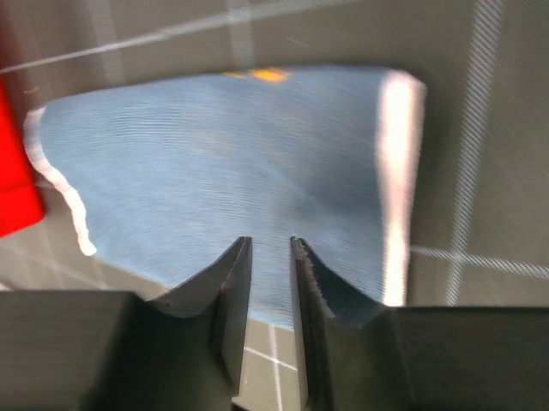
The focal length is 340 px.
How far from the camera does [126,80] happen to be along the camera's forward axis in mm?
223

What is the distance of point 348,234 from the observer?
16.9 cm

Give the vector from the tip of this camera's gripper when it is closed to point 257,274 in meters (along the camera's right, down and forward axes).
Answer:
(-0.008, 0.025, 0.060)

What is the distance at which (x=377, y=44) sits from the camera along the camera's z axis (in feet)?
0.440

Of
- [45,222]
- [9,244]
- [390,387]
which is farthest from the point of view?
[9,244]

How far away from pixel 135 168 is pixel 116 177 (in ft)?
0.084

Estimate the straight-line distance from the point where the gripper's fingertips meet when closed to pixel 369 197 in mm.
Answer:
52

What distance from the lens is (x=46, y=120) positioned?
23.7 centimetres

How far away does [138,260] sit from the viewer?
254 millimetres

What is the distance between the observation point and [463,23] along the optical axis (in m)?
0.117

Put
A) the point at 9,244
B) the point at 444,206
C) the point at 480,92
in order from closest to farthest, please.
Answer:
the point at 480,92 → the point at 444,206 → the point at 9,244

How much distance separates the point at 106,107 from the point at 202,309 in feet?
0.634

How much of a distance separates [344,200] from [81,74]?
0.218 meters

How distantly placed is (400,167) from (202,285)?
96mm

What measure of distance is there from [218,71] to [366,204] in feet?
0.345

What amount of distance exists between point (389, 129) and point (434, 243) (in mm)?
55

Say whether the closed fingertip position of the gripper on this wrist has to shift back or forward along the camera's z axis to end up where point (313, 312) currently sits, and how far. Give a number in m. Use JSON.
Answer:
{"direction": "back", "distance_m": 0.077}

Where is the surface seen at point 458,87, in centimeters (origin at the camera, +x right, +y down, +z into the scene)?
(6.8, -4.4, 12.4)

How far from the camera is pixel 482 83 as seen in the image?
0.393 feet

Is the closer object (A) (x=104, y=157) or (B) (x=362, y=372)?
(B) (x=362, y=372)

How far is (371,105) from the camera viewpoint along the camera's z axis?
14.0cm

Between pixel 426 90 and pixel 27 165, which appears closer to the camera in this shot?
pixel 426 90

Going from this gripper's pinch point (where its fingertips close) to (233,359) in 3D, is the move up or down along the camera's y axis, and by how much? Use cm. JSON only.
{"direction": "down", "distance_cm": 2.2}

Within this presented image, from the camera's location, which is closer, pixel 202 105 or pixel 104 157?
pixel 202 105

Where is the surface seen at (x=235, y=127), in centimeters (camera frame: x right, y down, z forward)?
(-2.1, -4.1, 17.6)

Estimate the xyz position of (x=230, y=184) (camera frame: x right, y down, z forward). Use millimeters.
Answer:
(-26, -12, 190)

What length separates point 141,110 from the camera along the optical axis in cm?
20.3
